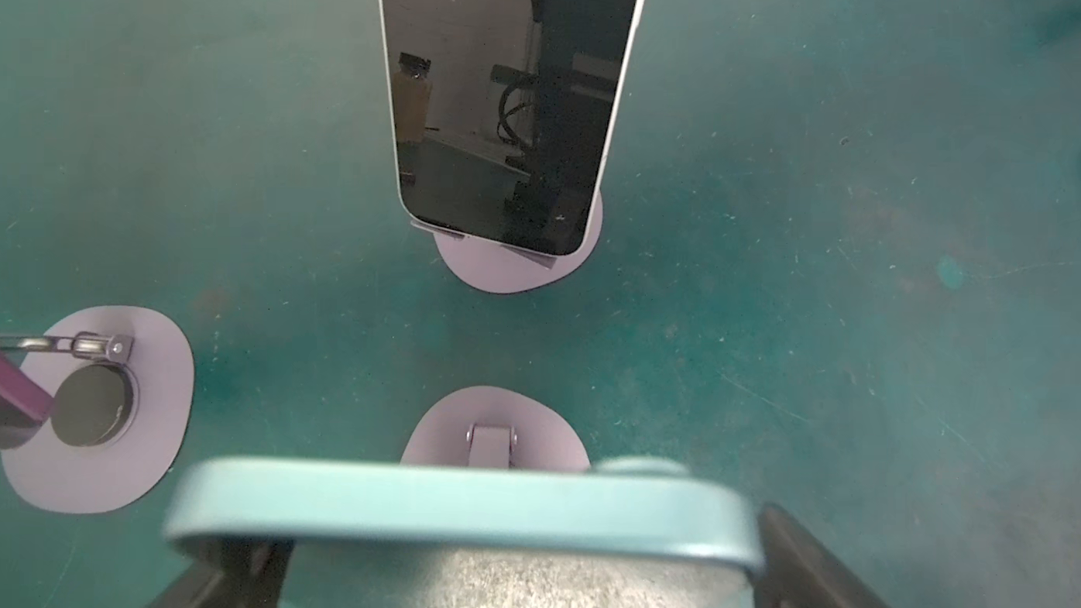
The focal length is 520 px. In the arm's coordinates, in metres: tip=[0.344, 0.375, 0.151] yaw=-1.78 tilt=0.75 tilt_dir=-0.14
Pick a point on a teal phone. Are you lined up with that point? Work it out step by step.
Teal phone: pixel (464, 508)
Going straight down, the gripper lands at: (531, 465)
Offset right in the picture ~ -0.002 m
Offset up in the picture ~ 0.012 m, ignoring height (the point only appears below the landing spot because of the viewpoint)
Picture right, in the arm's axes = (cos(yaw), sin(yaw)) = (cos(-1.78), sin(-1.78)) = (-0.208, -0.978)
Picture up, in the arm's axes = (-sin(yaw), cos(yaw)) = (0.978, -0.208)
Move = offset right * picture right + offset up * picture up = -0.002 * (-0.208, -0.978) + 0.012 * (0.978, -0.208) = (0.012, -0.001) m
Target = tip + move = (0.344, 0.375) + (0.012, -0.001) = (0.356, 0.374) m
Distance to move = sqrt(0.012**2 + (-0.001)**2) = 0.012 m
Lined up (within 0.02 m)? 0.012 < 0.02, so yes
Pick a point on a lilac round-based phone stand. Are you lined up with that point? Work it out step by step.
Lilac round-based phone stand: pixel (495, 427)
Going straight down, the gripper lands at: (531, 465)
Offset right in the picture ~ -0.015 m
Offset up in the picture ~ 0.014 m
Picture right, in the arm's axes = (cos(yaw), sin(yaw)) = (cos(-1.78), sin(-1.78)) = (-0.208, -0.978)
Picture up, in the arm's axes = (-sin(yaw), cos(yaw)) = (0.978, -0.208)
Move = offset right * picture right + offset up * picture up = -0.015 * (-0.208, -0.978) + 0.014 * (0.978, -0.208) = (0.017, 0.012) m
Target = tip + move = (0.344, 0.375) + (0.017, 0.012) = (0.361, 0.387) m
Distance to move = sqrt(0.017**2 + 0.012**2) = 0.021 m
Lined up (within 0.02 m)? 0.021 >= 0.02, so no
